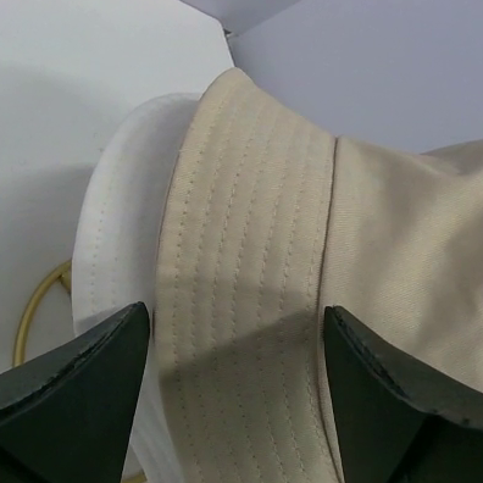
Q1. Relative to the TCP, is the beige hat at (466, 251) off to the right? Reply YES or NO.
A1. YES

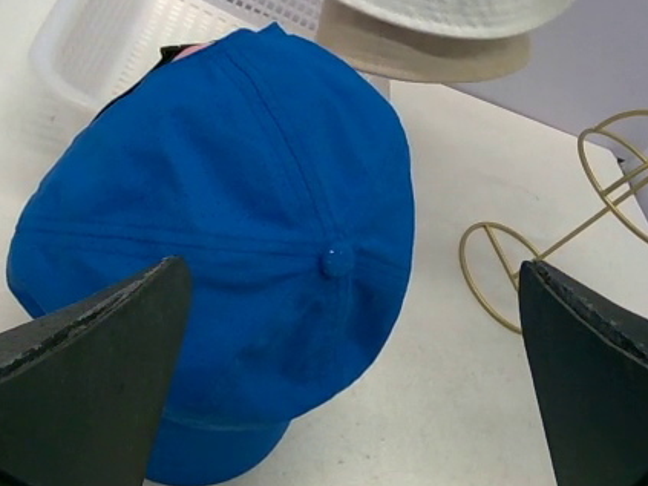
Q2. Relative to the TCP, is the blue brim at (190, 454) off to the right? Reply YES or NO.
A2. NO

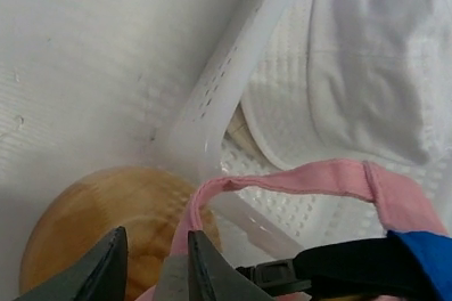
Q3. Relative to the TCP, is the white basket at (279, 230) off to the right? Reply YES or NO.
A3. YES

